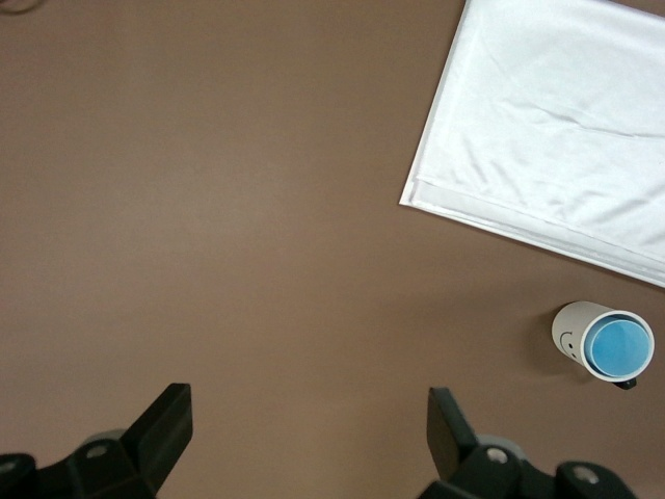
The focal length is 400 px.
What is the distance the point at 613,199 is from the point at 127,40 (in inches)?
29.49

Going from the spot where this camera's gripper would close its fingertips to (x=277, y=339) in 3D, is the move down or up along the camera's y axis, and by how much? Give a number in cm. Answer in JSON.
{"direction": "down", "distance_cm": 6.8}

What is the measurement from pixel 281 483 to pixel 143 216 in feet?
1.534

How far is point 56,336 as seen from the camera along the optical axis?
622 millimetres

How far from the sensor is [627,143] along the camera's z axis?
1.897 ft

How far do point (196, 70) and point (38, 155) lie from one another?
0.272 metres

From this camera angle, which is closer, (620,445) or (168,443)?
(168,443)

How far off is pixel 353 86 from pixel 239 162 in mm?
200

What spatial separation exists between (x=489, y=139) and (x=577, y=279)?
246 mm

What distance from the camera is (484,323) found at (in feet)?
1.991

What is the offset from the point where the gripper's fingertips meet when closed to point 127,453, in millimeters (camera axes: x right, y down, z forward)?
(-48, -7, -53)

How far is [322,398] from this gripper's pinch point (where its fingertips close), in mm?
485

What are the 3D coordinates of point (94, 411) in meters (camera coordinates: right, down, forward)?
(-0.382, 0.248, 0.630)

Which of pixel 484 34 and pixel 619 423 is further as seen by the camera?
pixel 619 423

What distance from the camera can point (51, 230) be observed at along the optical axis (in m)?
0.609

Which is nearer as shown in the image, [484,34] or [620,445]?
[484,34]

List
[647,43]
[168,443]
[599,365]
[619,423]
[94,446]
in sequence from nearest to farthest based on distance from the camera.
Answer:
[94,446]
[168,443]
[599,365]
[647,43]
[619,423]

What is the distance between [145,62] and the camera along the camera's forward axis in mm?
586

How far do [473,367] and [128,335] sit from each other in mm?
533

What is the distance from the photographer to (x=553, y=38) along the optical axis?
1.868 ft

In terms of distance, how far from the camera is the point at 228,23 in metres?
0.580

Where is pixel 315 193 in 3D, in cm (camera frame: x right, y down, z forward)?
(-3.0, -8.9, 59.7)

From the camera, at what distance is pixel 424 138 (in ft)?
1.921

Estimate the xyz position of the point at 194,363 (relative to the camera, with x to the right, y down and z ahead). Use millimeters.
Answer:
(-218, 169, 621)

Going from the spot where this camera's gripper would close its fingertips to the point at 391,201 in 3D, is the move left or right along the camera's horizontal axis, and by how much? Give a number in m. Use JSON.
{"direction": "right", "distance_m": 0.092}

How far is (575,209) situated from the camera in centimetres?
58.6

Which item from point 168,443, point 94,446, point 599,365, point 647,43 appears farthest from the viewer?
point 647,43
